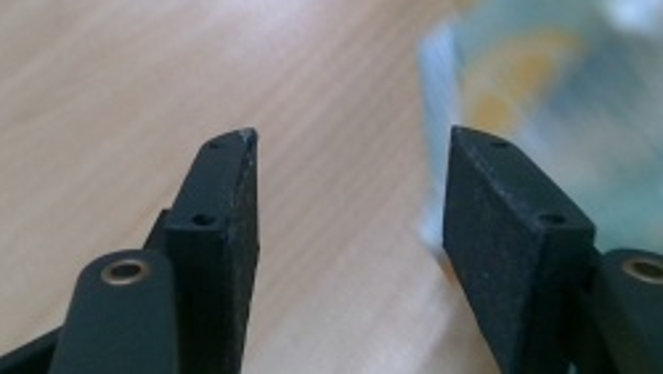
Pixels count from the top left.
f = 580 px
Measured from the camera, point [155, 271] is 6.8 centimetres away.
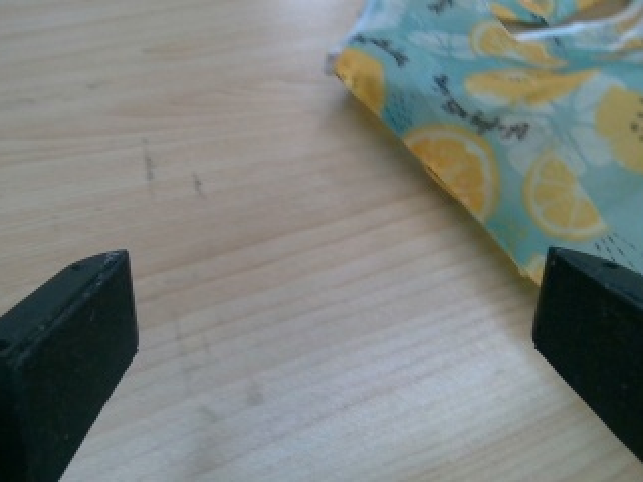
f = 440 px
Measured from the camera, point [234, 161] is 21.1 centimetres away.
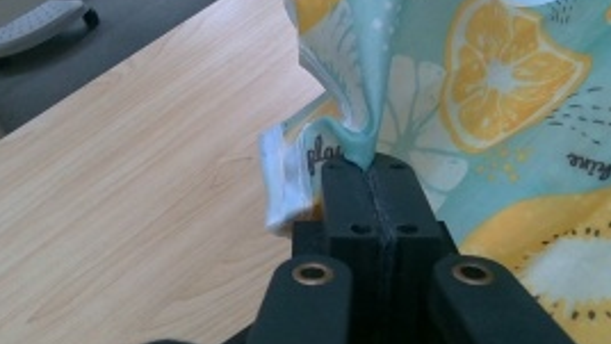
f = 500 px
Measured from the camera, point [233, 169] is 31.4 centimetres away.
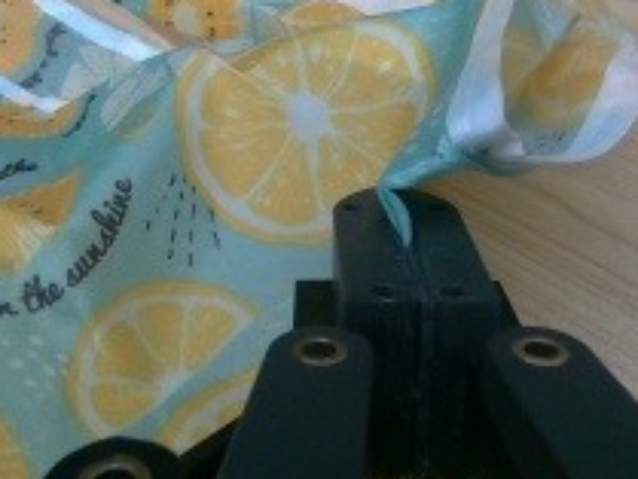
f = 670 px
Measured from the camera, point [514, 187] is 16.3 centimetres away.
